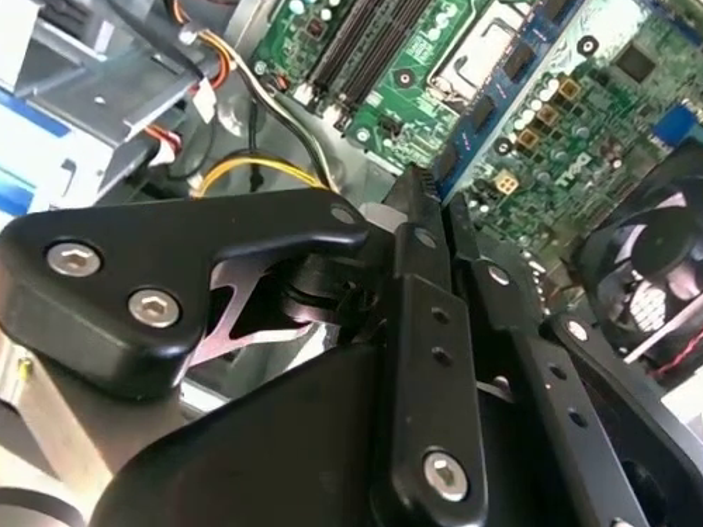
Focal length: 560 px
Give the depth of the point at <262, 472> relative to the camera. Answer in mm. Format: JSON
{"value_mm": 65}

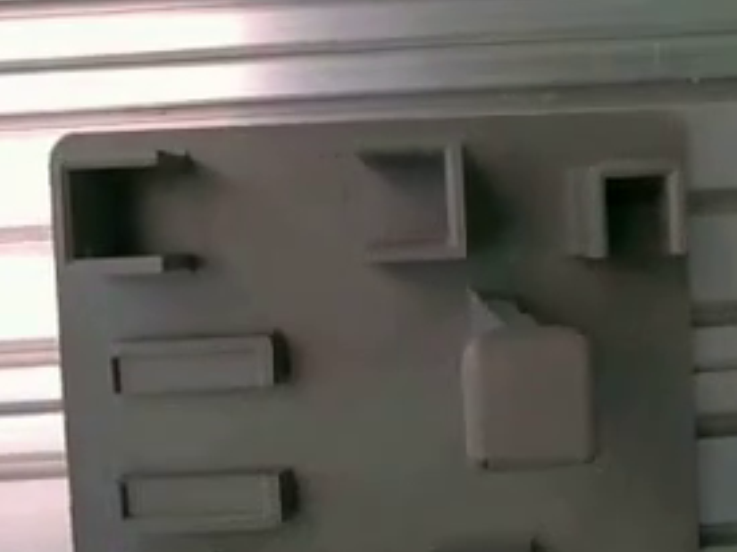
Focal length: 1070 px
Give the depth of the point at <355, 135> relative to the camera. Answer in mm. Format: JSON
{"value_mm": 363}

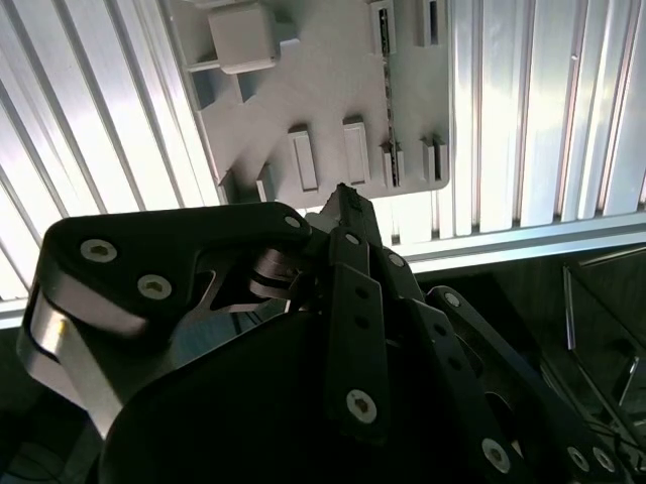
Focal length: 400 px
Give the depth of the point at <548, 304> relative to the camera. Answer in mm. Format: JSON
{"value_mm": 1385}

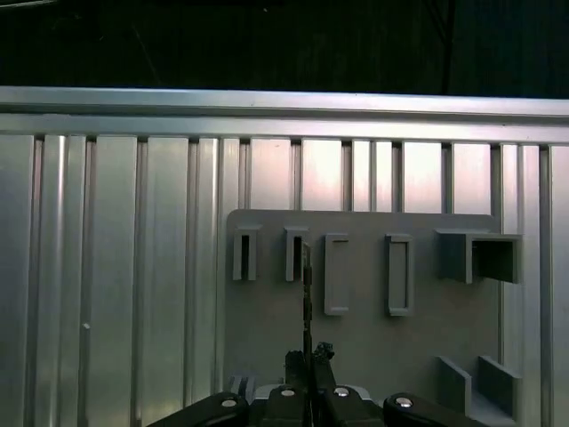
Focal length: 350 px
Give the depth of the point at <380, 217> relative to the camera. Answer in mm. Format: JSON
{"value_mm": 263}

